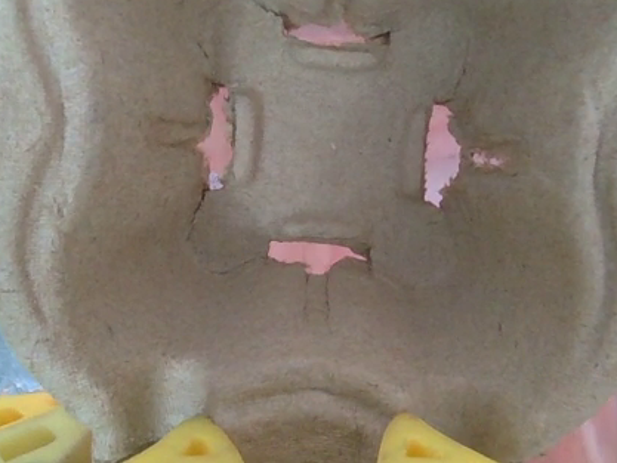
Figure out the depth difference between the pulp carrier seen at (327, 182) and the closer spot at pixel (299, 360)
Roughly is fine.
2 centimetres
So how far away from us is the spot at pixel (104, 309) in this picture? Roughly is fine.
9 centimetres
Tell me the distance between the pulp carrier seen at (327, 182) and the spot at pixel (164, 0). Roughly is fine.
4 centimetres
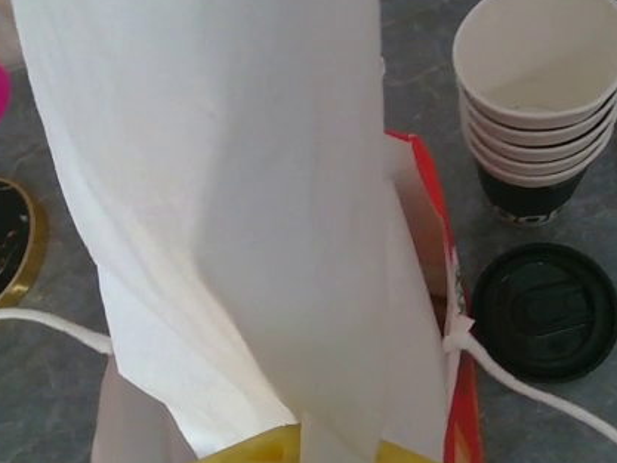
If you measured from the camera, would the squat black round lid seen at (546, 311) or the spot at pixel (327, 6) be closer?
the spot at pixel (327, 6)
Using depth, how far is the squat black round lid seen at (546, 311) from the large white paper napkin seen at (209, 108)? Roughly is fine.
33 centimetres
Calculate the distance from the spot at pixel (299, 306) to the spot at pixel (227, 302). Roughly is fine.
1 centimetre
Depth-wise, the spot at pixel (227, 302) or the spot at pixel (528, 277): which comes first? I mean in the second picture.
the spot at pixel (227, 302)
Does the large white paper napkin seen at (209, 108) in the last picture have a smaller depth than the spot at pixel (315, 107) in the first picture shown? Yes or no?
yes
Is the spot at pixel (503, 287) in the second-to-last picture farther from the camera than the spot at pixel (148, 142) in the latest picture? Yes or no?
yes
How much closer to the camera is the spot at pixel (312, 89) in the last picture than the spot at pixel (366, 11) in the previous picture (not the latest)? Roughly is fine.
3 centimetres
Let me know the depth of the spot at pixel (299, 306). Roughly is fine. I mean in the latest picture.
8 centimetres
